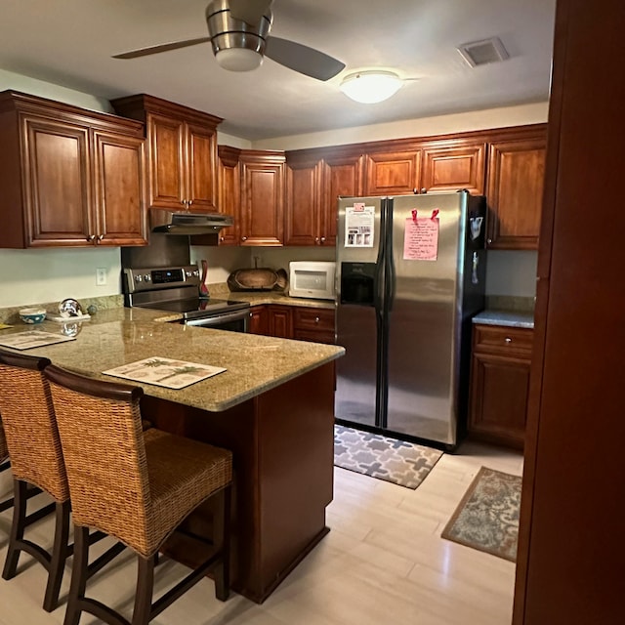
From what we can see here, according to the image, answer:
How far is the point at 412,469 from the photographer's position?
3.02 m

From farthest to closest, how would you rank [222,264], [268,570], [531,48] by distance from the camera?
[222,264]
[531,48]
[268,570]

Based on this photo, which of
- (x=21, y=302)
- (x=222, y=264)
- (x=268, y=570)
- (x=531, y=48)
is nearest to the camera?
(x=268, y=570)

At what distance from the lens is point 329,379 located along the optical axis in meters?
2.22

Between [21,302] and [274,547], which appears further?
[21,302]

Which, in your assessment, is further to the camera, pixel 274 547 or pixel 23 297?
pixel 23 297

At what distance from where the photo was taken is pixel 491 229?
3.40 m

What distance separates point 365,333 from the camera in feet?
11.6

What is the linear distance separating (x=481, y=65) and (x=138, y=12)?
1806 millimetres

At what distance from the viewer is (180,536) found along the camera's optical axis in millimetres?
2010

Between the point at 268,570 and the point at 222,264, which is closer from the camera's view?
the point at 268,570

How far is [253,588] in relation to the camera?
6.26 feet

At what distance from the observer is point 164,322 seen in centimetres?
300

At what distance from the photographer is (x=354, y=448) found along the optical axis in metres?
3.30

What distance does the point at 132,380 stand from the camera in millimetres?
1729

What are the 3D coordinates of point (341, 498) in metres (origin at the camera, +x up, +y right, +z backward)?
(-1.05, 0.16, -2.66)

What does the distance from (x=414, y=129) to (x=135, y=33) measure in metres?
2.33

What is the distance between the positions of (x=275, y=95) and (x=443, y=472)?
275cm

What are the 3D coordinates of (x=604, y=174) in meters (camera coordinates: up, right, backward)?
(0.29, 0.62, -0.99)

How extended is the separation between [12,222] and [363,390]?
2557 mm

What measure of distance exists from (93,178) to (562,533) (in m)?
3.09

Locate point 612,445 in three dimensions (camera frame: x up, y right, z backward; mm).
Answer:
(-294, 662, -1038)

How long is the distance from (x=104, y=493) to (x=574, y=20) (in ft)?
5.97
